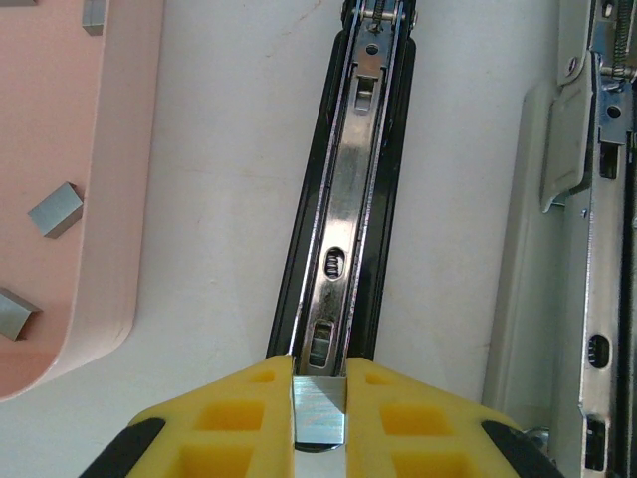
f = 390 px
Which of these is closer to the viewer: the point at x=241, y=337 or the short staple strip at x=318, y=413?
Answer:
That would be the short staple strip at x=318, y=413.
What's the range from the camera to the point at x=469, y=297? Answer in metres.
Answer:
It's 0.137 m away.
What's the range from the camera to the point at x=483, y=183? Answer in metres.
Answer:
Approximately 0.143 m.
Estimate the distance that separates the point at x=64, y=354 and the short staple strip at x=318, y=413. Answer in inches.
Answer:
It's about 2.7 in.
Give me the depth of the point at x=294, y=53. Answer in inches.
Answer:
Looks like 6.3 in.
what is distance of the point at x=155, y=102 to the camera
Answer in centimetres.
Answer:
16.0 cm from the camera.
